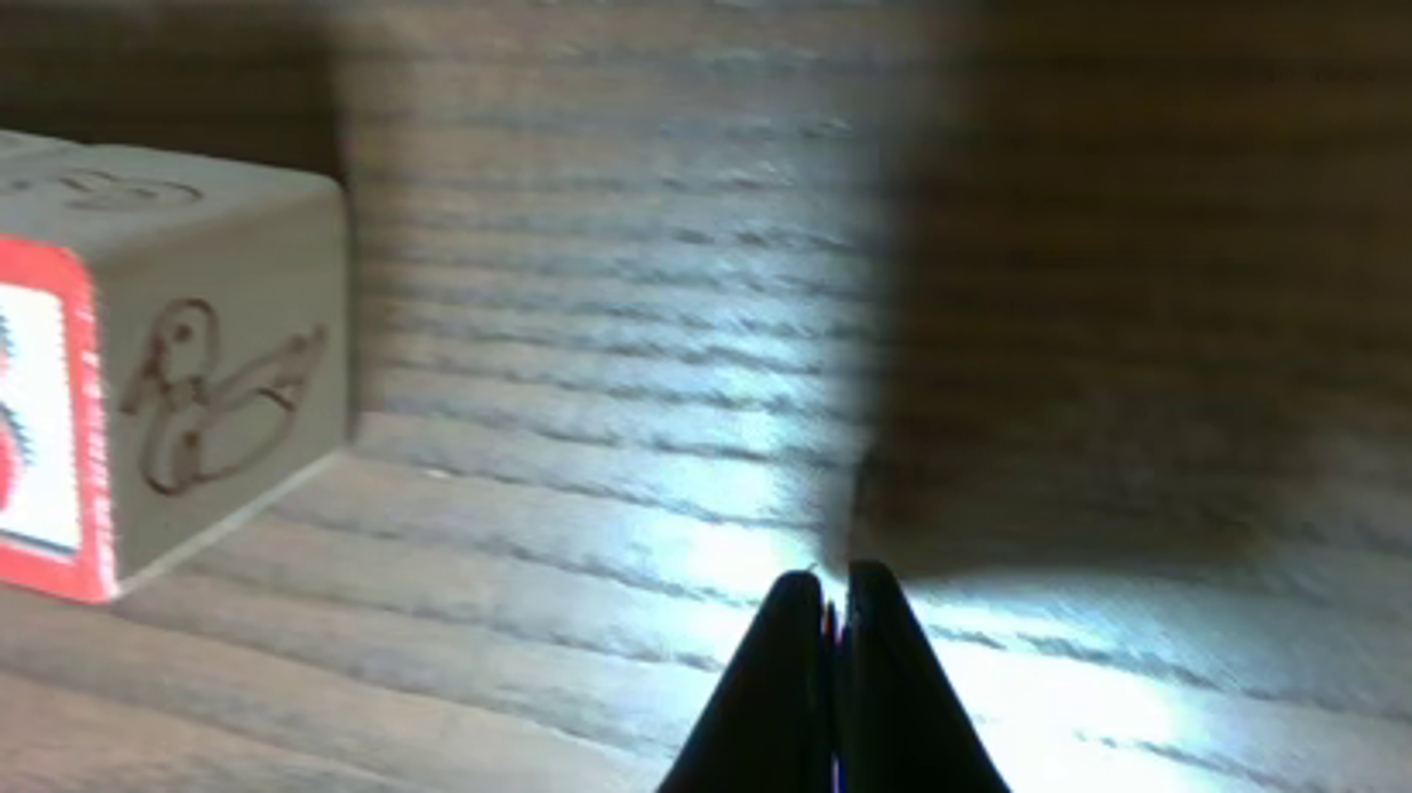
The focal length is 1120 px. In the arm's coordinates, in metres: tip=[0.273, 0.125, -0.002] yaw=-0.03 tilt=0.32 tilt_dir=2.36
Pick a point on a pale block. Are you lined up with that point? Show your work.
Pale block: at (80, 341)
Where the gripper would land: (839, 601)
Error right in the picture ≈ -0.051 m
Error up in the picture ≈ 0.030 m
Picture right, in the arm's axes = (cos(yaw), sin(yaw)) = (cos(-0.03), sin(-0.03)) = (1.000, -0.030)
Picture up, in the arm's axes = (-sin(yaw), cos(yaw)) = (0.030, 1.000)
Move = error right × picture right + error up × picture up = -0.051 × (1.000, -0.030) + 0.030 × (0.030, 1.000) = (-0.050, 0.032) m
Goal = tip + move = (0.273, 0.125) + (-0.050, 0.032) = (0.223, 0.157) m
Distance to move = √((-0.050)² + 0.032²) = 0.059 m
Lined up (within 0.02 m)? 0.059 ≥ 0.02, so no
